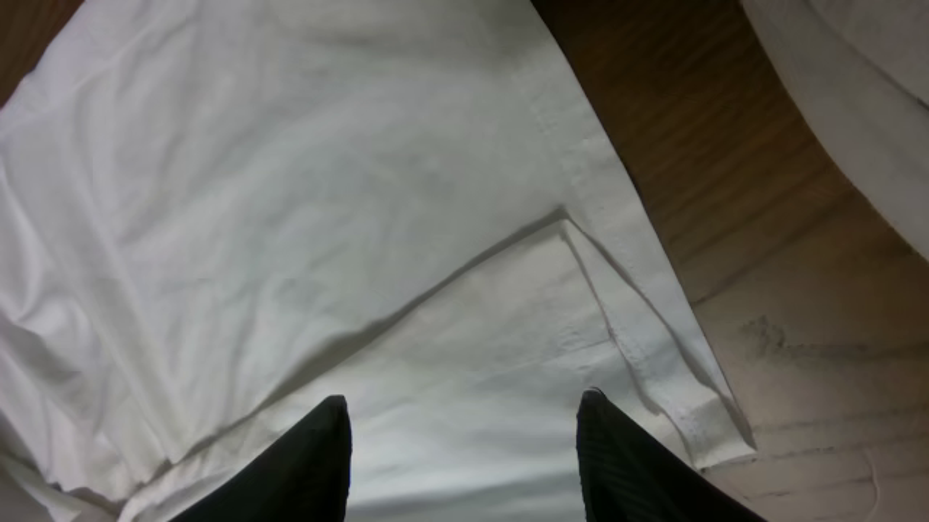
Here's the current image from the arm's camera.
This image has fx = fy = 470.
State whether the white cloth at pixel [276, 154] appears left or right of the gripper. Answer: Left.
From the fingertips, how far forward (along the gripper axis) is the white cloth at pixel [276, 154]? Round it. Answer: Approximately 14 cm.
